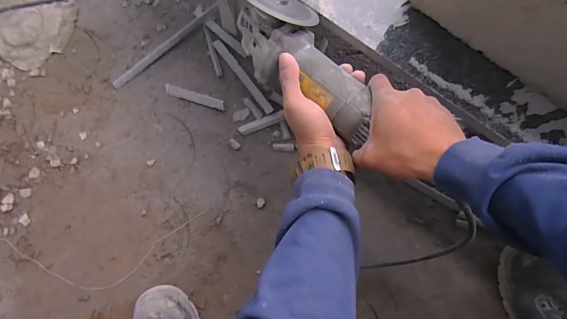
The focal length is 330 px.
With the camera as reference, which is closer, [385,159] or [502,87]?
[385,159]

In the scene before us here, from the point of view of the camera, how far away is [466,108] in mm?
386

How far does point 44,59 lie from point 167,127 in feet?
0.995

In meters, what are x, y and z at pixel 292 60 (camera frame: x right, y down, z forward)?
(0.009, -0.106, 0.361)

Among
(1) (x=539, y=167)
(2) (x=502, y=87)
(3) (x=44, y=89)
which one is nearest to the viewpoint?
(1) (x=539, y=167)

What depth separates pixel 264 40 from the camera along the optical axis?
14.54 inches

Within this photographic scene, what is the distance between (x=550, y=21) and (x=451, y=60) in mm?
94

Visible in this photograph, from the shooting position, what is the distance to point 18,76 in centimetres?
66.5

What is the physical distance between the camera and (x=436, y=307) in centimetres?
58.2

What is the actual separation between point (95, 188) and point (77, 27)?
13.68 inches

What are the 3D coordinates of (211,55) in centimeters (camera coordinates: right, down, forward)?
(-14.6, -21.0, 67.8)

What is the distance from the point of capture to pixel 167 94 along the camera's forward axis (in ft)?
2.157

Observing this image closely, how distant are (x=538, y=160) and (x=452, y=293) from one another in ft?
1.437

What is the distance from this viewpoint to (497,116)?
385 millimetres

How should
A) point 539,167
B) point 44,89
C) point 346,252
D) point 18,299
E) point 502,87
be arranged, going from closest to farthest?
point 539,167 → point 346,252 → point 502,87 → point 18,299 → point 44,89

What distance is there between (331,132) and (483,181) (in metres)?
0.159

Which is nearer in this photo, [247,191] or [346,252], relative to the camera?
[346,252]

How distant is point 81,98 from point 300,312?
62.4 cm

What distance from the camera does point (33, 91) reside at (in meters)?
0.656

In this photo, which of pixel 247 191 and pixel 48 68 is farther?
pixel 48 68

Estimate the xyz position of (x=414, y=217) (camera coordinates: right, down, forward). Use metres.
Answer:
(0.238, 0.107, 0.612)

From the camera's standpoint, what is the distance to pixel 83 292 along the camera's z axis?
1.839ft

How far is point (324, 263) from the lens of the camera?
11.15 inches
